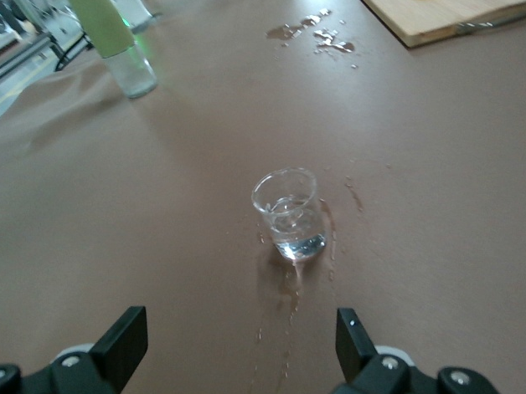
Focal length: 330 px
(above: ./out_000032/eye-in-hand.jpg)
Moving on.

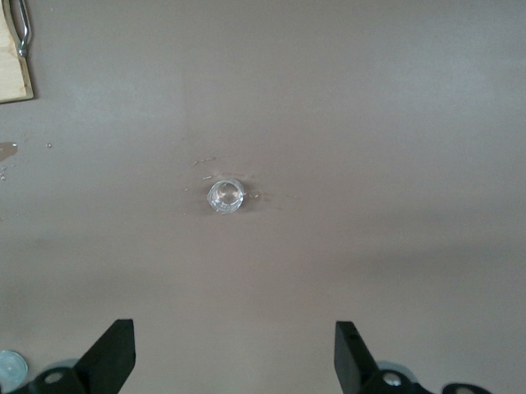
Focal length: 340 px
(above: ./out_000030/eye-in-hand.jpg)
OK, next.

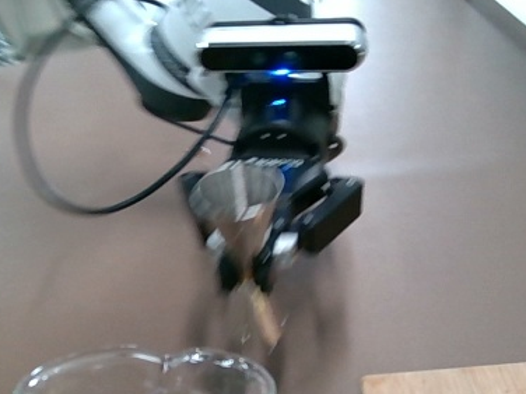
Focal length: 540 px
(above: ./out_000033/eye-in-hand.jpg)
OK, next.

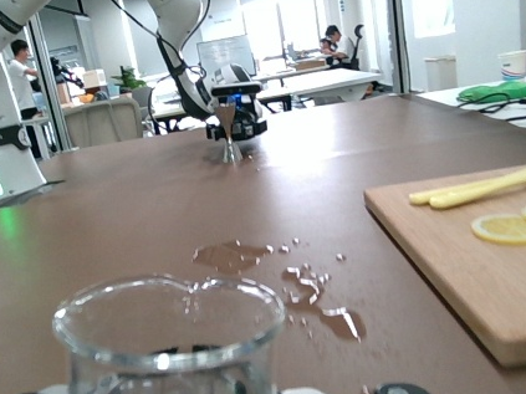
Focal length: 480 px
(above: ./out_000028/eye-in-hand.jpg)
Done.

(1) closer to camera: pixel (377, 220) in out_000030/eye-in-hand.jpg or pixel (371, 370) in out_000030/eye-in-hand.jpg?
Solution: Closer: pixel (371, 370) in out_000030/eye-in-hand.jpg
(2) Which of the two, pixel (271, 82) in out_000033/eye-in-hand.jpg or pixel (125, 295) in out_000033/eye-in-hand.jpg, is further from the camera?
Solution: Pixel (125, 295) in out_000033/eye-in-hand.jpg is further away.
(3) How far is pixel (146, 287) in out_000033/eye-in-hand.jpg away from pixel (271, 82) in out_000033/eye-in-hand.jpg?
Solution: Looks like 24.5 cm.
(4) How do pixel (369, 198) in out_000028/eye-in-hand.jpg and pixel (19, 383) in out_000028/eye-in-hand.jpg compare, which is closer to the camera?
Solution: Pixel (19, 383) in out_000028/eye-in-hand.jpg is the nearer one.
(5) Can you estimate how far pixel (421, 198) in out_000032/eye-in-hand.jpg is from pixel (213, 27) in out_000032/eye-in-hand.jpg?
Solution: 74.4 cm
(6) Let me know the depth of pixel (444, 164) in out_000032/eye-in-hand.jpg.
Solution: Estimated at 28.5 cm.
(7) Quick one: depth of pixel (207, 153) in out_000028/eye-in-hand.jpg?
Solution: Depth: 112.5 cm.
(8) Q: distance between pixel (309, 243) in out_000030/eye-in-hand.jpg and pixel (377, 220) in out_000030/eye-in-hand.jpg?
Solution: Around 11.8 cm, point to point.
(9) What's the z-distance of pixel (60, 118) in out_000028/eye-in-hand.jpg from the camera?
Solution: About 161.9 cm.
